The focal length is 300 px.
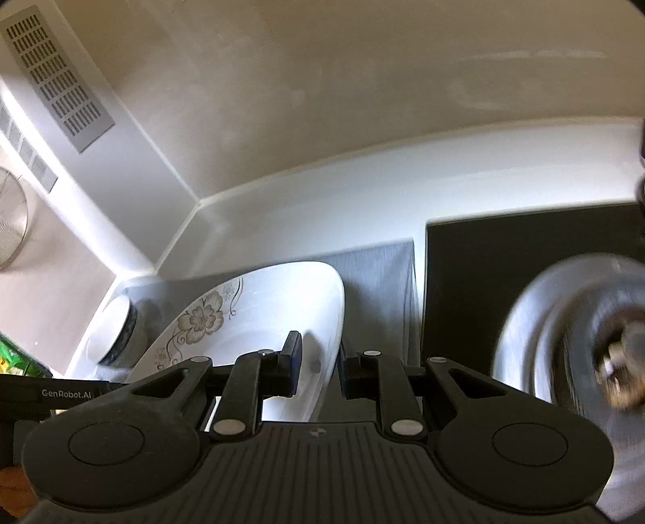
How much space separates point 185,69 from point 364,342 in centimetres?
37.4

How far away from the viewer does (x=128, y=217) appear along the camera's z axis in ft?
1.155

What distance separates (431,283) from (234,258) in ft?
0.772

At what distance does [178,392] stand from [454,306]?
185 mm

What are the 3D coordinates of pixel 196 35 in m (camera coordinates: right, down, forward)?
(-0.141, -0.278, 0.253)

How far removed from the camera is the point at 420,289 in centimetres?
21.6

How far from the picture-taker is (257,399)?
7.0 centimetres

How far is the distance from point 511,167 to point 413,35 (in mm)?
165

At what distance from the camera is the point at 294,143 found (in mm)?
353

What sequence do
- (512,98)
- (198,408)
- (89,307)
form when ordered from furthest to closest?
(89,307) → (512,98) → (198,408)

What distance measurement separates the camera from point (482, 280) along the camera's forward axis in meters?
0.195

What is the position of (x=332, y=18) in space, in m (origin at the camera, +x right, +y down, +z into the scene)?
(0.017, -0.251, 0.221)

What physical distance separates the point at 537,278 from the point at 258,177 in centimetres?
35.9

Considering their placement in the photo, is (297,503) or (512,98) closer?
(297,503)

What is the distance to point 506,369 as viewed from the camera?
0.148 m

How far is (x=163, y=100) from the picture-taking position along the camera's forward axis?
1.087 ft

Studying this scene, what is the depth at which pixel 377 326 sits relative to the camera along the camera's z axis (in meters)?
0.213

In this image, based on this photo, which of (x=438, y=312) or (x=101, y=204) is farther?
(x=101, y=204)

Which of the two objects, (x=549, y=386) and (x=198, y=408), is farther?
(x=549, y=386)

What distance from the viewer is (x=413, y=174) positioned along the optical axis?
29.8 centimetres

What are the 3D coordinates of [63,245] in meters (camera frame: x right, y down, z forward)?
(-0.404, -0.039, 0.355)

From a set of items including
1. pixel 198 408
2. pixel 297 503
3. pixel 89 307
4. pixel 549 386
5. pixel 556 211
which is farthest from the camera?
pixel 89 307

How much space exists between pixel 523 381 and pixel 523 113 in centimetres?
27.5
